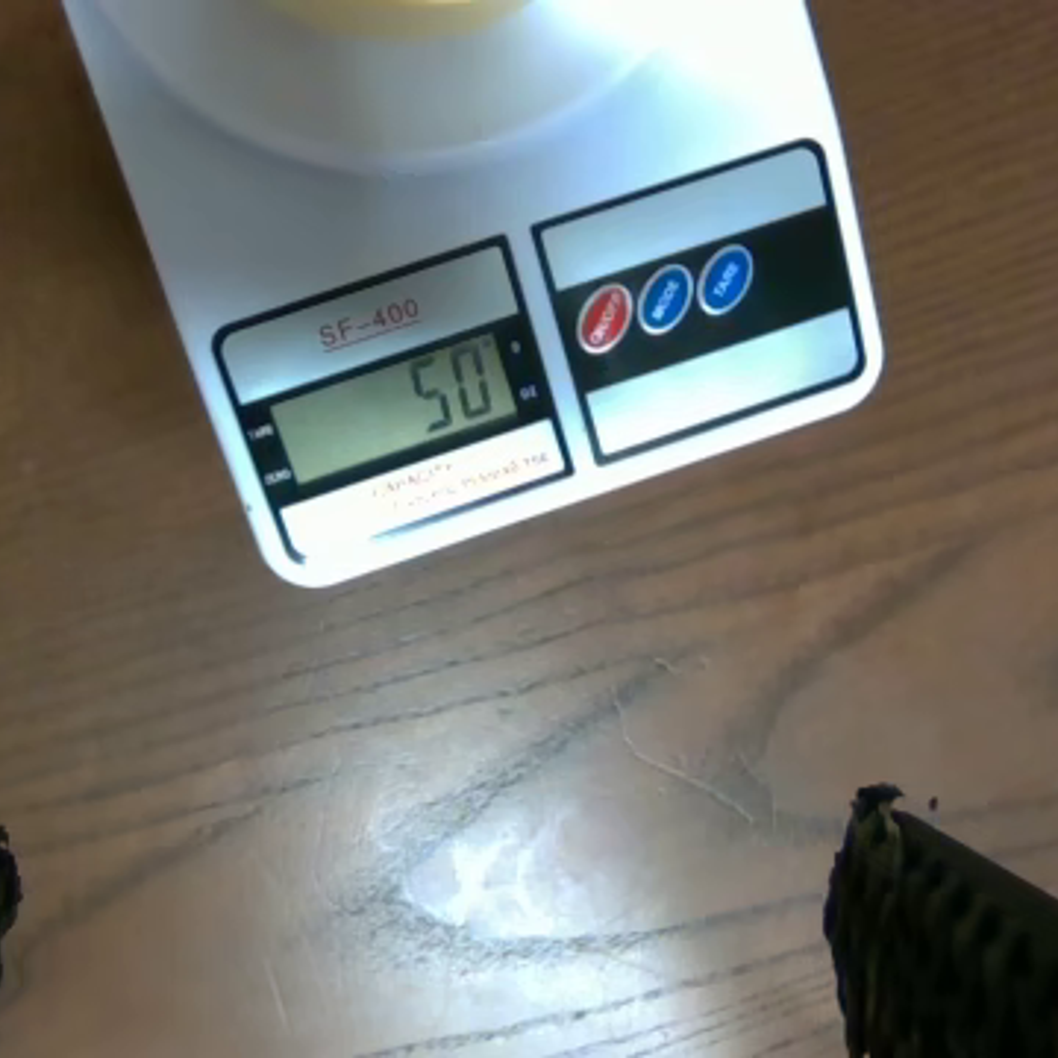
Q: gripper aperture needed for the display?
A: 18 millimetres
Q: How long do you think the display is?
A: 51 millimetres
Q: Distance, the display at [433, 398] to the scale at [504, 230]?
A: 39 millimetres
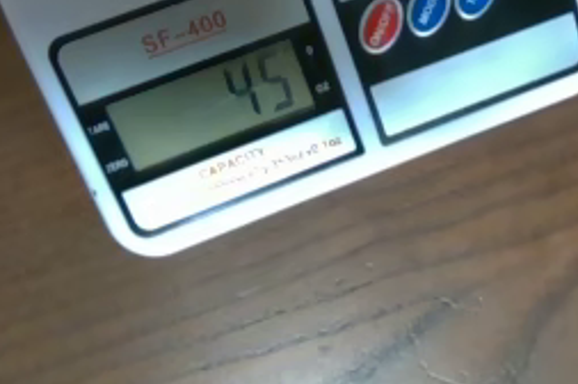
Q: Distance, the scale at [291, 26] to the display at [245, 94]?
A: 22 millimetres
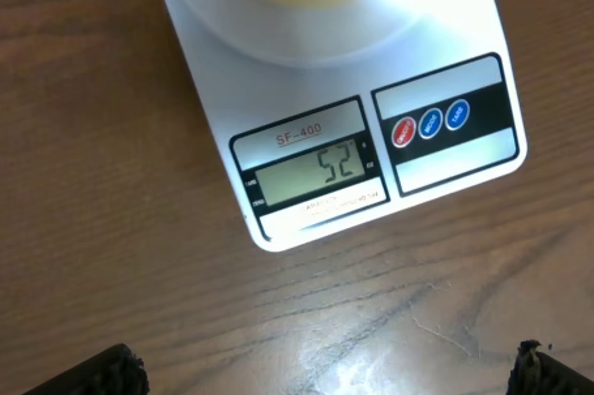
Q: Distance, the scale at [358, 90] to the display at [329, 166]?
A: 39 millimetres
